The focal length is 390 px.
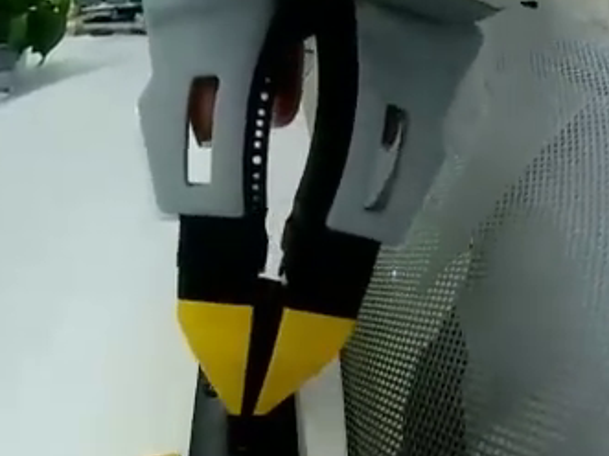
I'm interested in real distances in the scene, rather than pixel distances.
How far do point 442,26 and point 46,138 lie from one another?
1.255ft

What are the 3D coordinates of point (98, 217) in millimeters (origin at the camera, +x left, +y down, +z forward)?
(134, -9, 228)

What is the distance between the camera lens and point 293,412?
0.12 metres

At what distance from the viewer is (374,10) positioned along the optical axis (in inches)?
3.15

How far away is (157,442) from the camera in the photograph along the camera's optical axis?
0.387 feet

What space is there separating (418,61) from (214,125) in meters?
0.05

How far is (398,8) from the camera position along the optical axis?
0.262 ft

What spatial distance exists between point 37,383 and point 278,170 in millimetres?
269

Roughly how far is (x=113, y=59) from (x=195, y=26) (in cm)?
86.7

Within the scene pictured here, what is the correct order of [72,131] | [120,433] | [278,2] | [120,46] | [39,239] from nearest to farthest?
1. [278,2]
2. [120,433]
3. [39,239]
4. [72,131]
5. [120,46]

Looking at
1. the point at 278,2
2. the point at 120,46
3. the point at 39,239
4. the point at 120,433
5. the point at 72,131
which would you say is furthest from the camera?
the point at 120,46

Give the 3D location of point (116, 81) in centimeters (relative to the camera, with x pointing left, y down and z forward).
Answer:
(30.3, -25.4, 56.4)

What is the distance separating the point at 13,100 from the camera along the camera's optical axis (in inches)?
16.90

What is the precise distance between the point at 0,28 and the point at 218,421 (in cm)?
69.3

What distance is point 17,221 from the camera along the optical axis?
205mm

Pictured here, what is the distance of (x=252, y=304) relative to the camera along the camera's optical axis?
10.0cm

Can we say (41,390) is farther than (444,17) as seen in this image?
Yes

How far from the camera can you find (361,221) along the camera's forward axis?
0.10 m

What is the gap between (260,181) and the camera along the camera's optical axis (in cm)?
9.5

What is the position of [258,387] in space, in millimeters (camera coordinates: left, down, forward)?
(13, 48, 110)

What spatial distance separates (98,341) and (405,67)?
158 millimetres

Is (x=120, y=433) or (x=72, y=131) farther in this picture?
(x=72, y=131)

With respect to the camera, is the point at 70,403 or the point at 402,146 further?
the point at 70,403
